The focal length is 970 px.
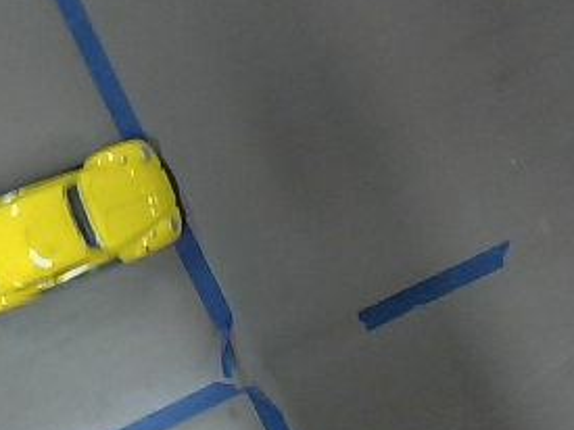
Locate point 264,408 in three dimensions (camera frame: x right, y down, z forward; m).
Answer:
(-0.011, 0.089, 0.441)

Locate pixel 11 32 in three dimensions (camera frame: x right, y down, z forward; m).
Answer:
(-0.123, -0.081, 0.436)

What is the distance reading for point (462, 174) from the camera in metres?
0.444

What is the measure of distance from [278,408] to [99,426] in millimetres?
84

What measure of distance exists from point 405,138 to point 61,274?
0.164 meters

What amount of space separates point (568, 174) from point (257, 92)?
0.144 m

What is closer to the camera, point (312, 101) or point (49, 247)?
point (49, 247)

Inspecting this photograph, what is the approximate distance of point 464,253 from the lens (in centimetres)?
44.4

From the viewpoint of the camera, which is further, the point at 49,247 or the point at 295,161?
the point at 295,161

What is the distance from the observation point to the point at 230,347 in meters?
0.441

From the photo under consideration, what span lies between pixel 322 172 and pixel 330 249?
0.035 m

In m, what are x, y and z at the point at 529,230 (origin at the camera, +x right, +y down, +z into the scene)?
(0.109, 0.008, 0.445)

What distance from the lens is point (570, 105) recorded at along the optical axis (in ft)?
1.461

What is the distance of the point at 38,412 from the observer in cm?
43.8

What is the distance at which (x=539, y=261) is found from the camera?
445mm

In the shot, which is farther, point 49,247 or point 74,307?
point 74,307

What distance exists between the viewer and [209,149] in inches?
17.34

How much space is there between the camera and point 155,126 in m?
0.440

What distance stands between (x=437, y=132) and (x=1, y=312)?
215 mm

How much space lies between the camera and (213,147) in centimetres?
44.1

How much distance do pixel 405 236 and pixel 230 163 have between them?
0.086 metres
